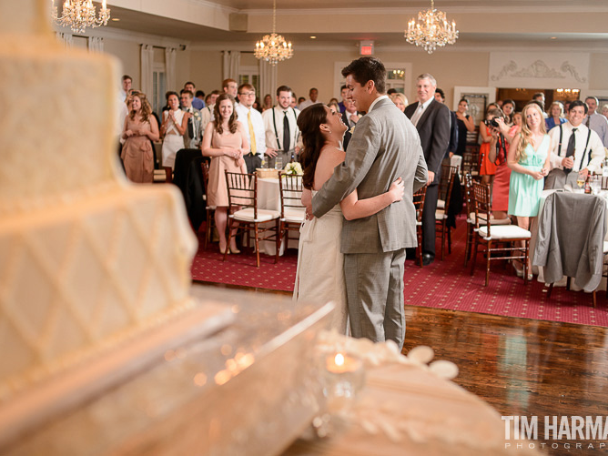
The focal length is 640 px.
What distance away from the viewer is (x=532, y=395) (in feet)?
11.8

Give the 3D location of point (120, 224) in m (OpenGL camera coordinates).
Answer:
(-0.30, 0.01, -1.06)

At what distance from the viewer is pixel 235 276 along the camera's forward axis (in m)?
6.24

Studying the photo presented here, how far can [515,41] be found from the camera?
51.3 ft

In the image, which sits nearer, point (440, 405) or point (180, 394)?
point (180, 394)

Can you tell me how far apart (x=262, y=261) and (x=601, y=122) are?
6.72 meters

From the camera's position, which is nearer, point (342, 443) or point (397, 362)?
point (342, 443)

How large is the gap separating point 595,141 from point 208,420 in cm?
711

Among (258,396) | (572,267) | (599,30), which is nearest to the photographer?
(258,396)

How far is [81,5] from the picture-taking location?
25.4ft

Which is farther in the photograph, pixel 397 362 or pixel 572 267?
pixel 572 267

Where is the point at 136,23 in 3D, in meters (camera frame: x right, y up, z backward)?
(-3.59, 4.40, -13.78)

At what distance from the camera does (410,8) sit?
13.7 meters

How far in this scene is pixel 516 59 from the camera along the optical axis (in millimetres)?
16195

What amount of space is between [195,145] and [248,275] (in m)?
4.73

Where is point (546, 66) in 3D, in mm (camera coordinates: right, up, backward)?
(6051, 4020, -16126)

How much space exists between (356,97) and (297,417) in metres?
2.29

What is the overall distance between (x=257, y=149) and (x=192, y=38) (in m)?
10.6

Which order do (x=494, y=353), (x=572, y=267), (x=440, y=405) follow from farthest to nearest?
(x=572, y=267) → (x=494, y=353) → (x=440, y=405)

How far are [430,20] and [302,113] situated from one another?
841cm

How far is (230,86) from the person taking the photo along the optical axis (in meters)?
9.05

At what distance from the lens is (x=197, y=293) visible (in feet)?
4.78

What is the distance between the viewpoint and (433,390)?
1487 mm
